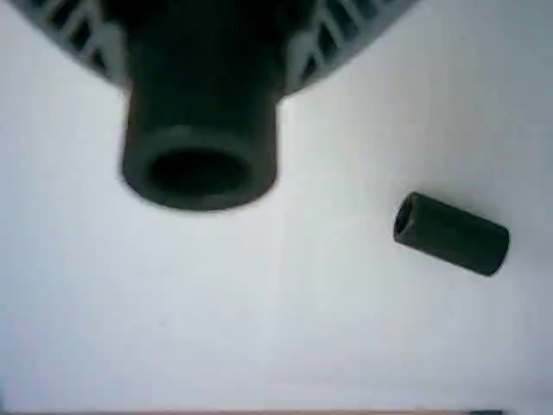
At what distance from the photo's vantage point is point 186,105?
0.047 metres

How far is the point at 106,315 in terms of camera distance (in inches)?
10.23

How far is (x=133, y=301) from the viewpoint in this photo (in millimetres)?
265

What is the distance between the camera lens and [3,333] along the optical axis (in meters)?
0.250

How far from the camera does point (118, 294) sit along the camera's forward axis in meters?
0.267
